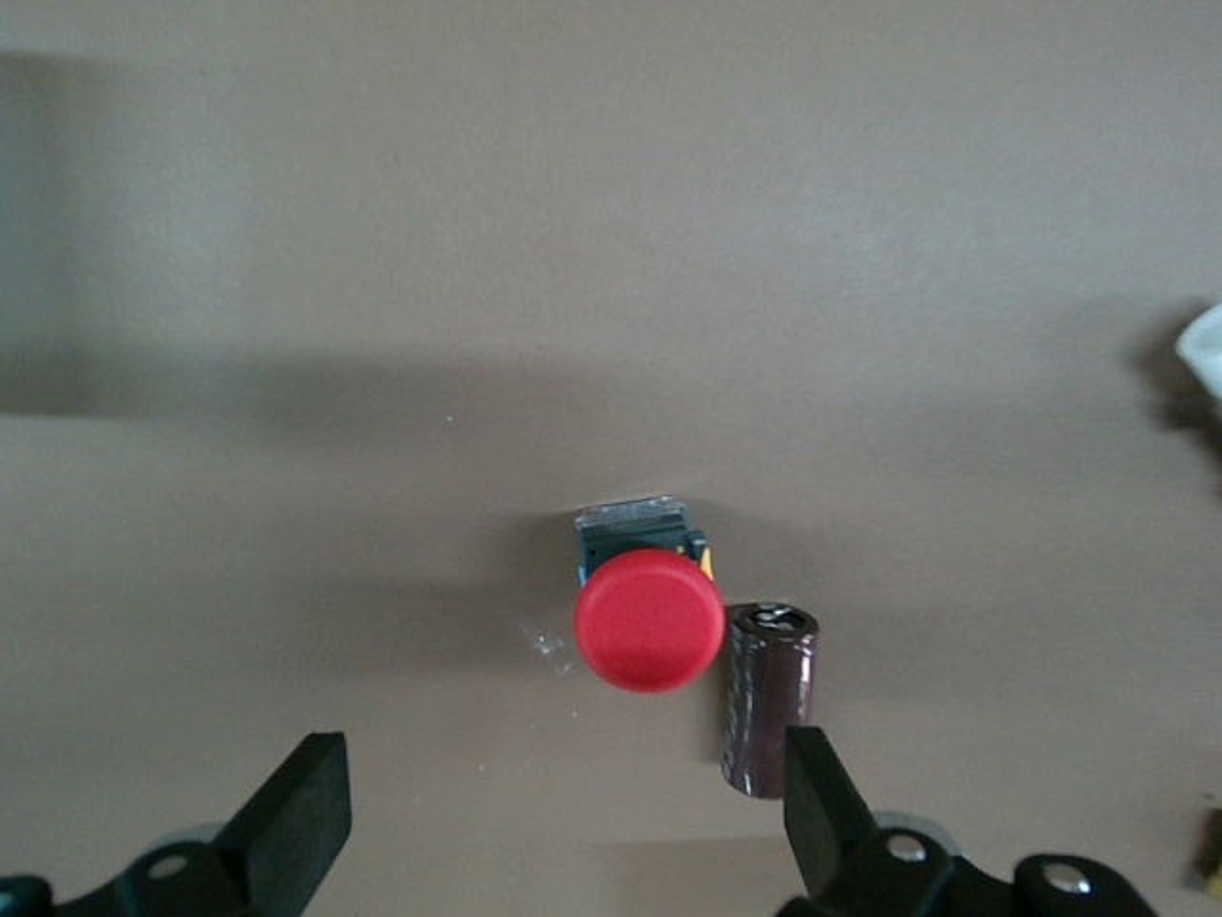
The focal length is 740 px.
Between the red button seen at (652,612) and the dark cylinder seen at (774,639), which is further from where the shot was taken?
The dark cylinder.

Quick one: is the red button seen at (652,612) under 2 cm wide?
No.

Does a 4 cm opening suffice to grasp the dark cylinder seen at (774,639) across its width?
Yes.

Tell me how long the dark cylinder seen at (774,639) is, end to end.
Roughly 6.5 cm.

